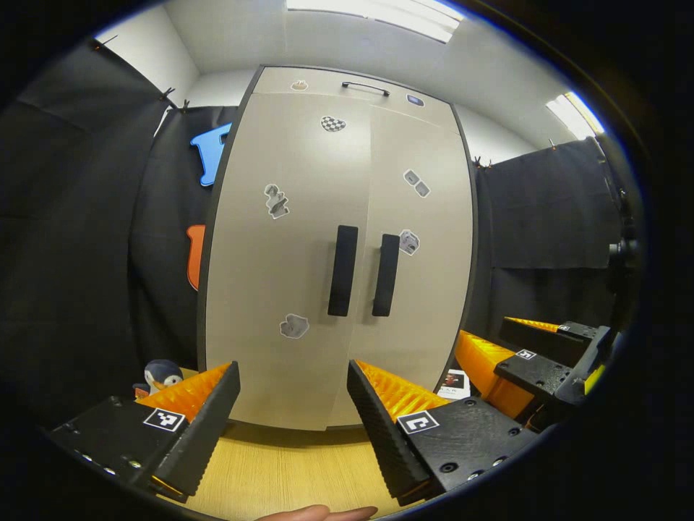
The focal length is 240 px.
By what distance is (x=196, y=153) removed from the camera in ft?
2.24

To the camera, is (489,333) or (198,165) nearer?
(198,165)

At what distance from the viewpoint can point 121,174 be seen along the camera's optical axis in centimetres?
44.3

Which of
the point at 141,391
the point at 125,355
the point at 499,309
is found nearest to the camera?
the point at 141,391

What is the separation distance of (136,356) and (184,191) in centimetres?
74.2

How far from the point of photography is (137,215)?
0.55m

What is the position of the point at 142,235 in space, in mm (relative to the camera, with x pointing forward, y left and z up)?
(561, 697, 107)

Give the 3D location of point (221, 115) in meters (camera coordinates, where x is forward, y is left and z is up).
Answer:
(0.703, 0.499, 0.730)

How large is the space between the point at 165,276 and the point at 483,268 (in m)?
1.41

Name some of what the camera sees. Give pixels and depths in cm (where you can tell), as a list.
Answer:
- pale shoe cabinet (290, 218)
- small penguin plush (160, 376): 32.1 cm
- small card (454, 383): 63.6 cm

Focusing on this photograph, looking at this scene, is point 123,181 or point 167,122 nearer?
point 123,181

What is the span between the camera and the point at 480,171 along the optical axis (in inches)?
43.31

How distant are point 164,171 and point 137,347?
78.0 cm

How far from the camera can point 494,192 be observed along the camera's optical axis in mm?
1067

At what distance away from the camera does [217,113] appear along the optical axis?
69.5 cm

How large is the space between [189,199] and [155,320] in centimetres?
53.2

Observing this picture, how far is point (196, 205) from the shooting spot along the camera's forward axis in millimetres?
689

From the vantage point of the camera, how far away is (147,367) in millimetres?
326
